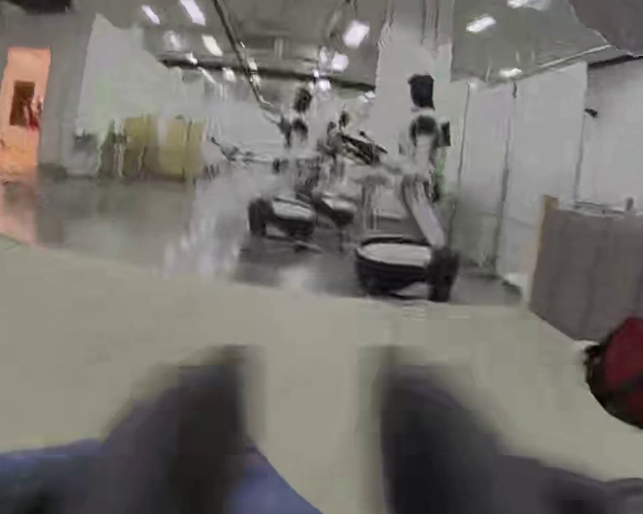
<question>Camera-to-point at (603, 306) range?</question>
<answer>2.8 feet</answer>
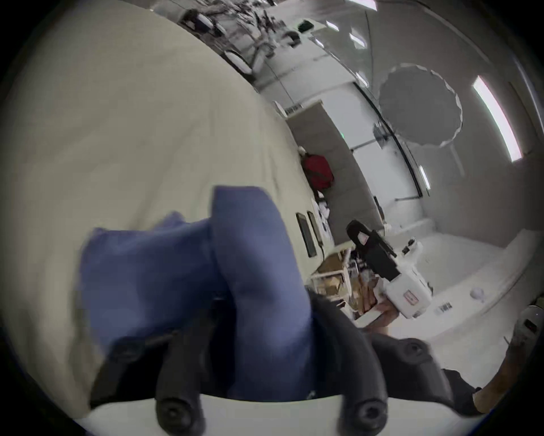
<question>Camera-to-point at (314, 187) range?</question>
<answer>3.2 feet</answer>
